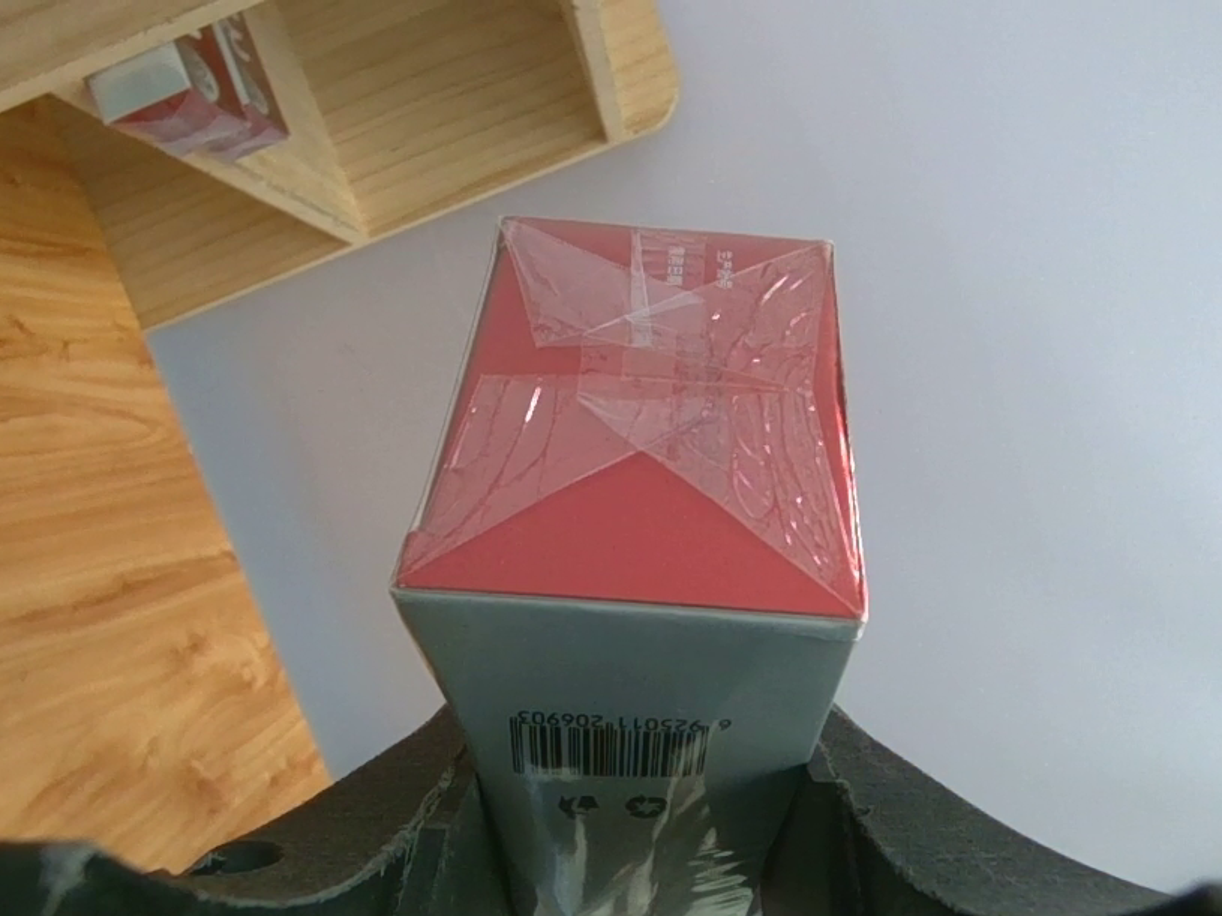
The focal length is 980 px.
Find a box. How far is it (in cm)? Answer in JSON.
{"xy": [631, 601], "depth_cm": 7.6}
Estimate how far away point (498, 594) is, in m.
0.076
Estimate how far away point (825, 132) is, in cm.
75.0
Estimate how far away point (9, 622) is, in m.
0.535
